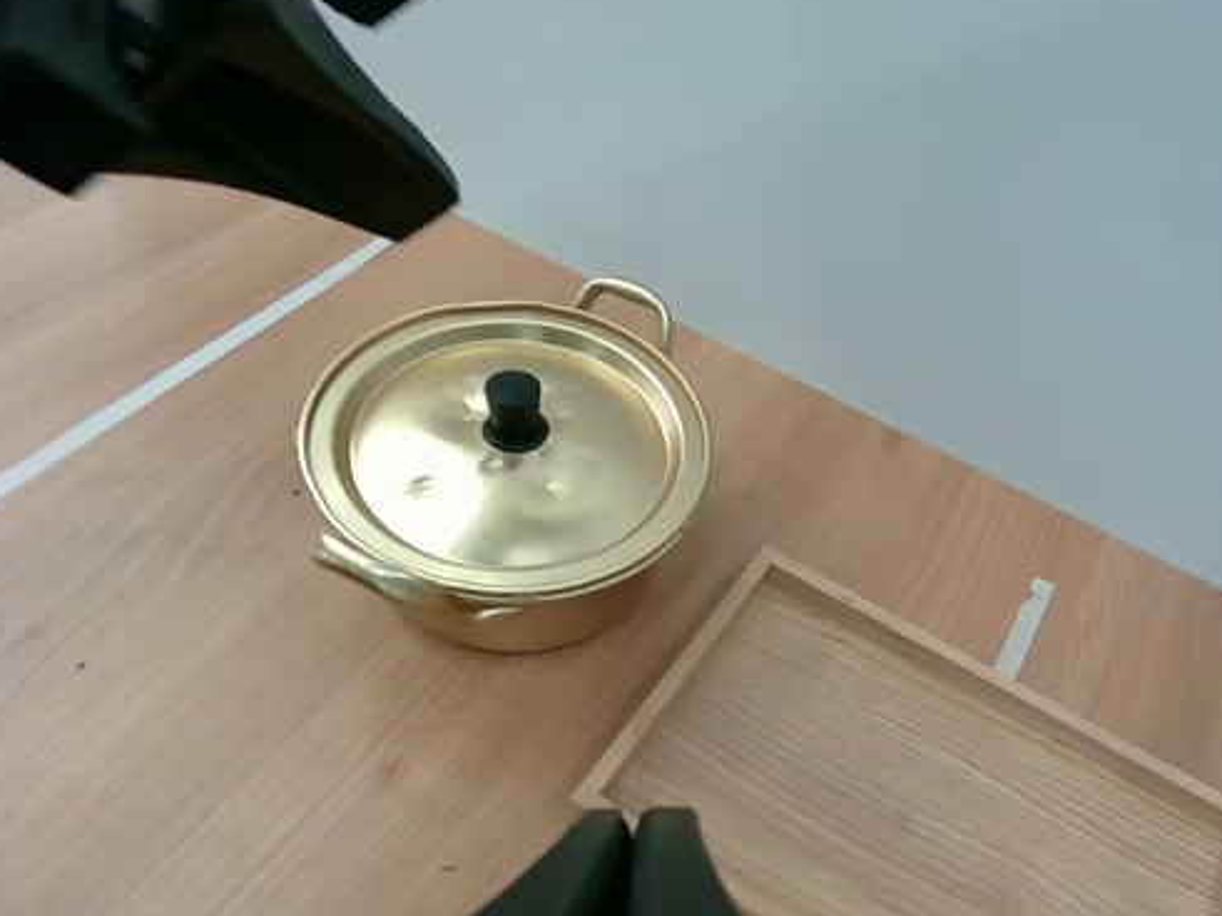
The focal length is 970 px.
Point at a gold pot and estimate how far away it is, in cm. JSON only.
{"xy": [506, 454], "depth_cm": 40.2}
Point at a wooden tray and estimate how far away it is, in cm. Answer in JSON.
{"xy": [971, 864], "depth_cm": 40.1}
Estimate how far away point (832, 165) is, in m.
0.48
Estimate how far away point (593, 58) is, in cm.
50.4
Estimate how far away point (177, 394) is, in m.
0.50
